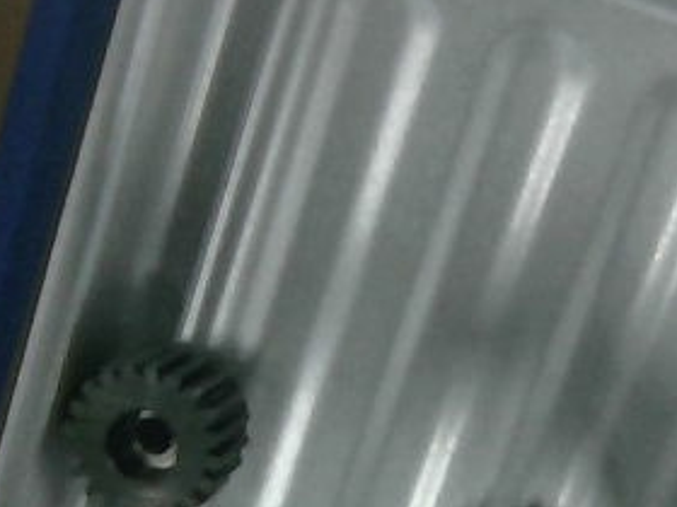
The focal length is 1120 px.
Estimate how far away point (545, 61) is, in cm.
14.3
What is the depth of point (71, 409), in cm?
14.0
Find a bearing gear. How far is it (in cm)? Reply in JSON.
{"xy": [155, 421], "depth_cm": 14.4}
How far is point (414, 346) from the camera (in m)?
0.152
